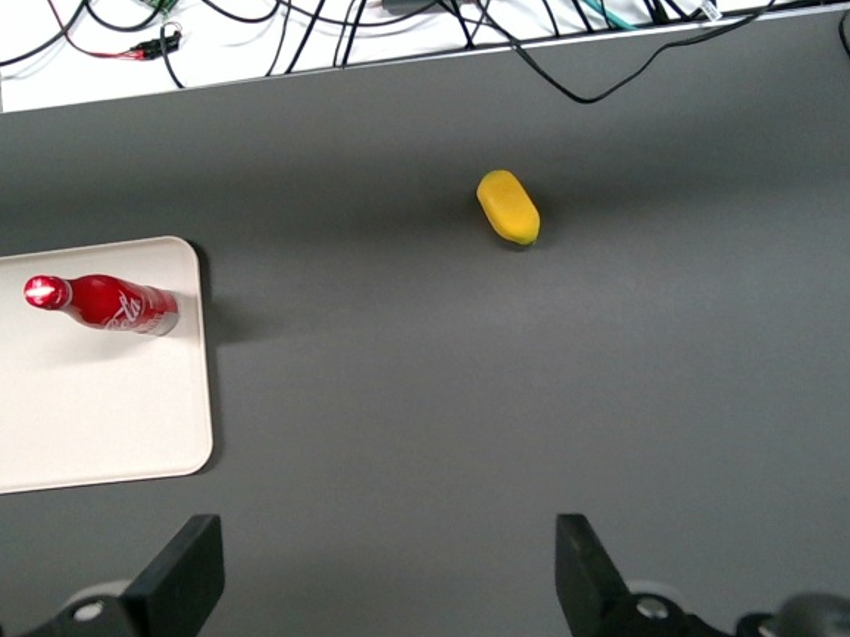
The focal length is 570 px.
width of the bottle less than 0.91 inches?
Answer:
No
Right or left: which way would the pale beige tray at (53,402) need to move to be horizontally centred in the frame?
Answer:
Right
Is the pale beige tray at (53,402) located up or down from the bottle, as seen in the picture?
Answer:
Down
